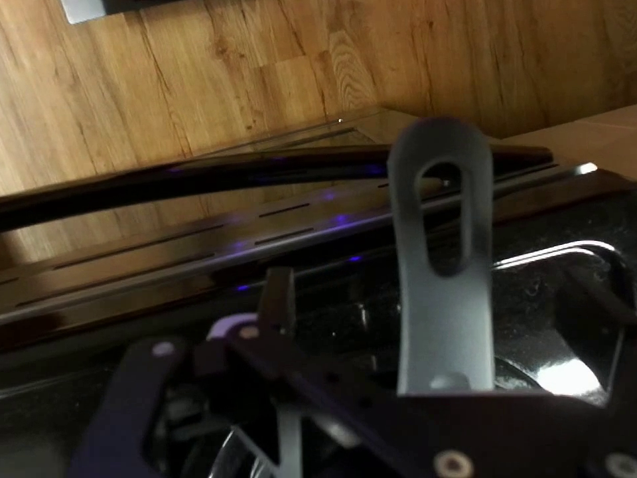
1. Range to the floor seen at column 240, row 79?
1084 mm or so.
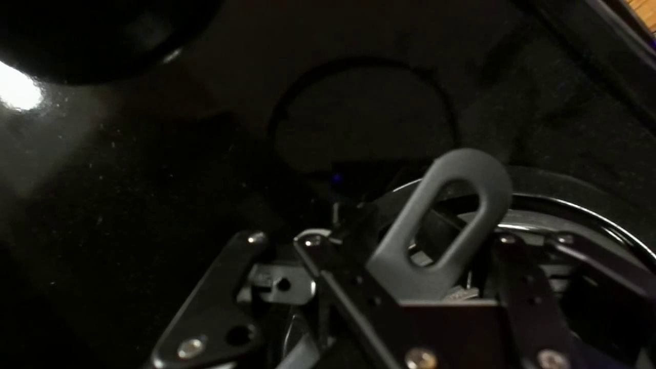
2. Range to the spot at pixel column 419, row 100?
206 mm or so.
